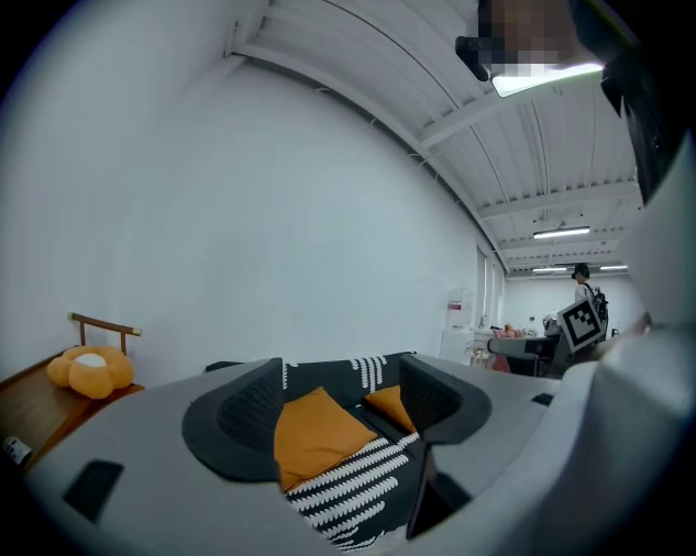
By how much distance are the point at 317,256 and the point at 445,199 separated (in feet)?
6.313

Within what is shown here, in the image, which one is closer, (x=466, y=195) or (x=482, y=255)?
(x=466, y=195)

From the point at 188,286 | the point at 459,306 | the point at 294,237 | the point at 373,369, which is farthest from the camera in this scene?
the point at 459,306

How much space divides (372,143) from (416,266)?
1.129 meters

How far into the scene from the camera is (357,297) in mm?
1006

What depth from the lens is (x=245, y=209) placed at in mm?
669

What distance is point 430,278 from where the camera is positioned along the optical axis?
1.489 meters

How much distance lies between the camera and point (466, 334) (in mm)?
1430

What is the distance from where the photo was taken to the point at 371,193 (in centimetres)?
111.5

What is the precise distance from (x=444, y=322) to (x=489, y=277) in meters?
2.736

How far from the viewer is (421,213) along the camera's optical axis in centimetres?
146.9

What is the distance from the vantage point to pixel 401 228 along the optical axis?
1283 millimetres

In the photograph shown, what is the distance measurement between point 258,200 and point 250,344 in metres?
0.692

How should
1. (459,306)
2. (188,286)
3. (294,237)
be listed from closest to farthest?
(188,286), (294,237), (459,306)

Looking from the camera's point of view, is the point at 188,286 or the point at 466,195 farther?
the point at 466,195

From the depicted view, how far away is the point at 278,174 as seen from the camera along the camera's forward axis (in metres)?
0.756

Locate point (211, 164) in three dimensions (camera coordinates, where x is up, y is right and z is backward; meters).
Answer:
(0.559, -0.660, -0.559)

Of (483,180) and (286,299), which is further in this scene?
(483,180)

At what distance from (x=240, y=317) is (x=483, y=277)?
4029mm

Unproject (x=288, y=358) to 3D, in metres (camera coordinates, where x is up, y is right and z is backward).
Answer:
(-0.408, -0.295, -0.750)

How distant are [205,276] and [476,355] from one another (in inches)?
93.87

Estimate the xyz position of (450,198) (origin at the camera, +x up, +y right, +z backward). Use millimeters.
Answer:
(1075, 1391, -1915)

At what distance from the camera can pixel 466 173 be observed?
63.58 inches
